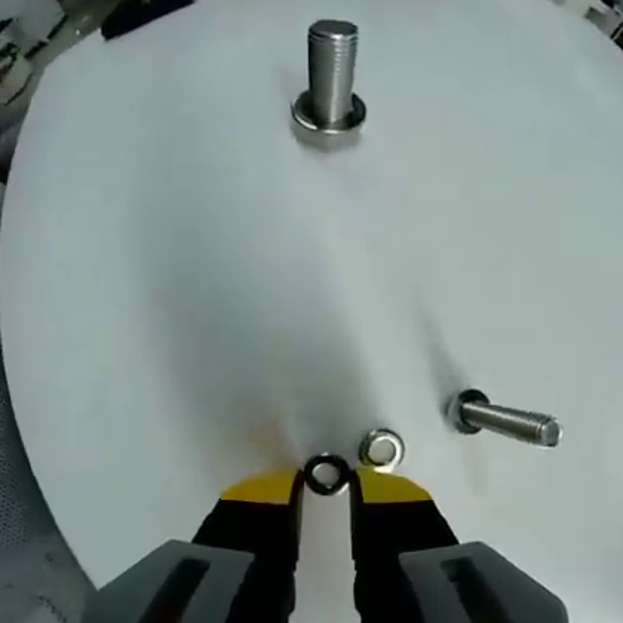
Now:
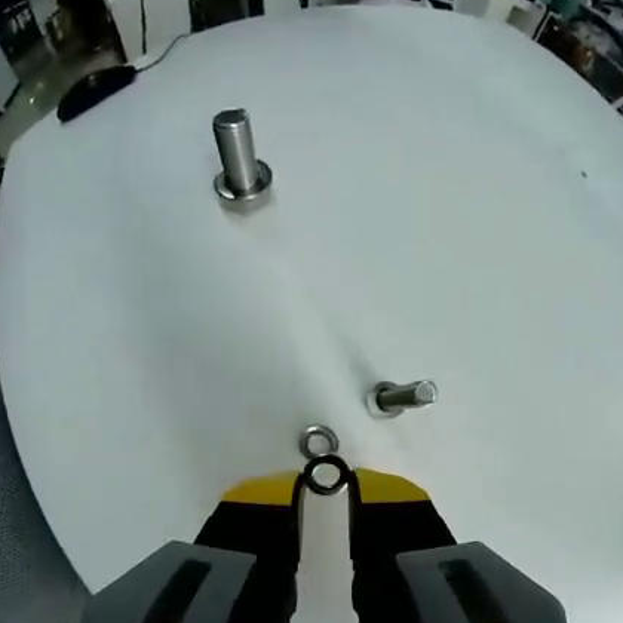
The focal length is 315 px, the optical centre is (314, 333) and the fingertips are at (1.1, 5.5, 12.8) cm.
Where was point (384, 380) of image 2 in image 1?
[469, 389]
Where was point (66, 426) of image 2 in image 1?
[66, 389]
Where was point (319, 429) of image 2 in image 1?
[387, 435]
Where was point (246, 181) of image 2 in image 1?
[334, 112]
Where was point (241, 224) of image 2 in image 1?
[317, 164]
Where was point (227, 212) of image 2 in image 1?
[303, 147]
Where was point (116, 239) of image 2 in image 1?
[156, 163]
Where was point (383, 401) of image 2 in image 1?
[468, 416]
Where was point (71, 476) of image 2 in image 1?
[68, 449]
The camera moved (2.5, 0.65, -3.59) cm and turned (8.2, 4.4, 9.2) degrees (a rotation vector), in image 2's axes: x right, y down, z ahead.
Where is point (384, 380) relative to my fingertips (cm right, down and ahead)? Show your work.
Same point in image 1: (469, 389)
Lens distortion: too large to triangulate
Estimated depth ~ 16.0 cm
Right of the camera ~ 3.7 cm
Down from the camera ~ 2.5 cm
Offset = (right, down, depth) - fingertips = (3.7, 2.5, 16.0) - (1.1, 5.5, 12.8) = (2.6, -3.0, 3.2) cm
Would closing now pinch that exact spot? no
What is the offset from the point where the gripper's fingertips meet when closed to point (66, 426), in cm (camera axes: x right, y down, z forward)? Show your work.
Same point in image 1: (66, 389)
Lens distortion: too large to triangulate
Estimated depth ~ 14.5 cm
Right of the camera ~ -15.6 cm
Down from the camera ~ 5.9 cm
Offset = (right, down, depth) - fingertips = (-15.6, 5.9, 14.5) - (1.1, 5.5, 12.8) = (-16.7, 0.4, 1.7) cm
Would closing now pinch that exact spot? no
